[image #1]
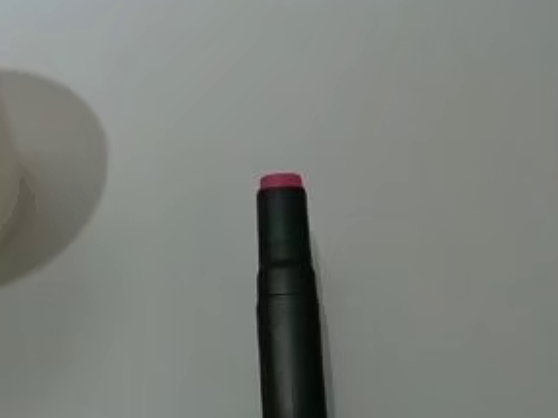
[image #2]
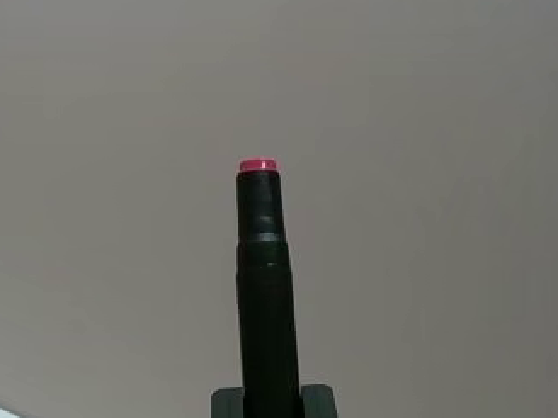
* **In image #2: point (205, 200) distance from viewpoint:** 46.8 cm
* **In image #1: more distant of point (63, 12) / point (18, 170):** point (63, 12)
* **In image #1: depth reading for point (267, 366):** 17.9 cm
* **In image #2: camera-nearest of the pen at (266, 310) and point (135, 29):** the pen at (266, 310)
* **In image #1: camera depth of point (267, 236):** 19.0 cm
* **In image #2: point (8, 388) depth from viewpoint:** 55.4 cm
